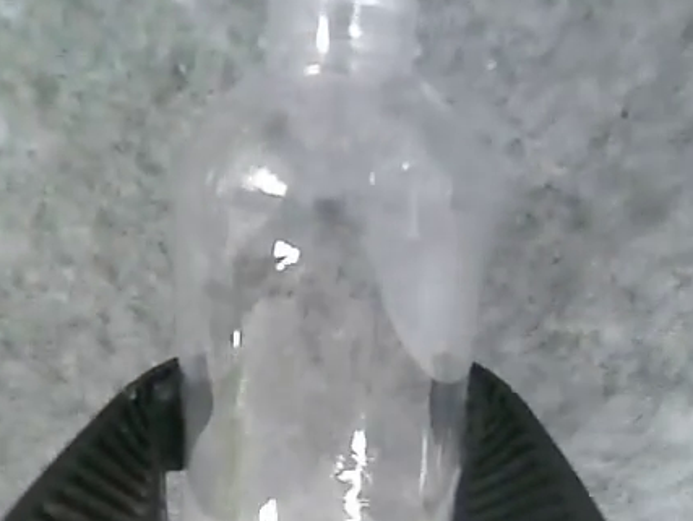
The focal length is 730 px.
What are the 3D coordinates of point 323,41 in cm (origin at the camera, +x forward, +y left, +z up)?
(10.1, 0.3, 3.0)

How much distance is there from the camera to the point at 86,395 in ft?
0.428

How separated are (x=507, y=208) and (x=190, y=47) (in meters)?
0.055

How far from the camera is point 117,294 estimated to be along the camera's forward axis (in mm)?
123

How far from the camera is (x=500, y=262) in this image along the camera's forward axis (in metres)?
0.122

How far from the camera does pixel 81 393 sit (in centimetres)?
13.0

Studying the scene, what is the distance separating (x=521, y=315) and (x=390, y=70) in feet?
0.164

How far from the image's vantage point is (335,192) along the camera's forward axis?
10.8 cm

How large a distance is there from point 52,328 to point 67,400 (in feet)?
0.047

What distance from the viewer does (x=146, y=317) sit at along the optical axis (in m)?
0.124

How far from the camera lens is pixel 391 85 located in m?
0.103

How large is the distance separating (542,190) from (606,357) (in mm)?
35

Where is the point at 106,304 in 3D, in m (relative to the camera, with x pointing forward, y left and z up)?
(0.124, 0.041, -0.007)

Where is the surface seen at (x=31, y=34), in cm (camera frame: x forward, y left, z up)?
(10.7, 4.6, 3.3)

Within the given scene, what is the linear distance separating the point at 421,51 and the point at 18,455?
0.332 feet

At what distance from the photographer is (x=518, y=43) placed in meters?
0.110

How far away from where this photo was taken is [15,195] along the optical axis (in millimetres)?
116
